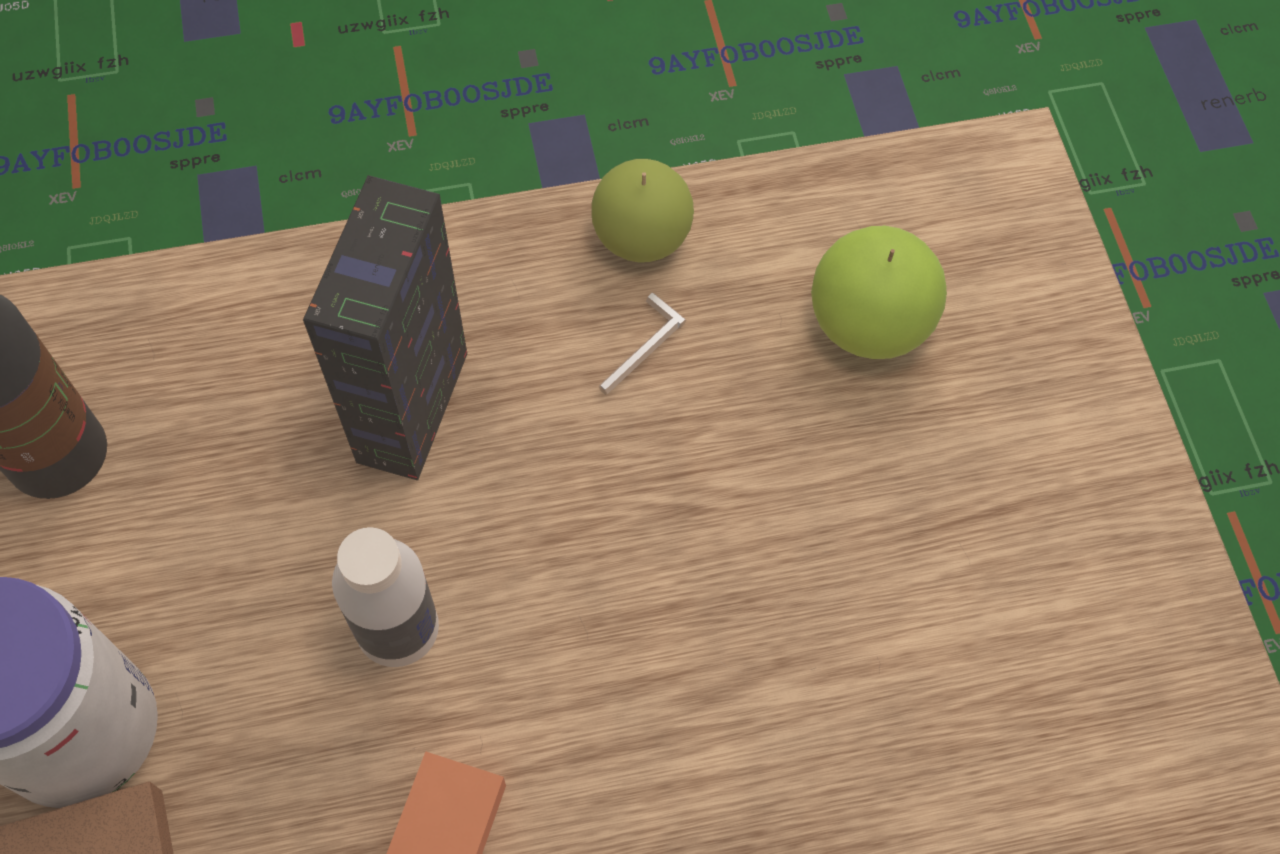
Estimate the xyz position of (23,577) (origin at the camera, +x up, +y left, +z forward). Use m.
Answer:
(-0.086, 0.350, 0.836)

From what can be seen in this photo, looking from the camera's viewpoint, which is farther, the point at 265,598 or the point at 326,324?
the point at 265,598

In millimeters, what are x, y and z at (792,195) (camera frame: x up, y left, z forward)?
(151, -99, 959)

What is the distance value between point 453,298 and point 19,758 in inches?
12.87

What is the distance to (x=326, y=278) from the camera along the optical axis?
2.373 ft

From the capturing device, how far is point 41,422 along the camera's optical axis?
78.8cm

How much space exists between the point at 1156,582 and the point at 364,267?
48.3 cm

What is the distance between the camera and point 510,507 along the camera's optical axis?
86.1cm

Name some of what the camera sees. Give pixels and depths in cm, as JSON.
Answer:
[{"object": "hex key", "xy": [648, 345], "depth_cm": 90.2}]

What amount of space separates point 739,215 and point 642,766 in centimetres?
36.1

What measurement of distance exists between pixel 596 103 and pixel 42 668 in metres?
1.222

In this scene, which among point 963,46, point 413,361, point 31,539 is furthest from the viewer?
point 963,46

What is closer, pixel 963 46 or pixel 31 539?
pixel 31 539

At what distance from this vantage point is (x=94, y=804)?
0.758 metres

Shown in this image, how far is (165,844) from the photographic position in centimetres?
76.1

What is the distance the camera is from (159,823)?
76.0cm

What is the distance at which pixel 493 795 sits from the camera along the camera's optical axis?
0.767m

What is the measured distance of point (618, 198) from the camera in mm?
889
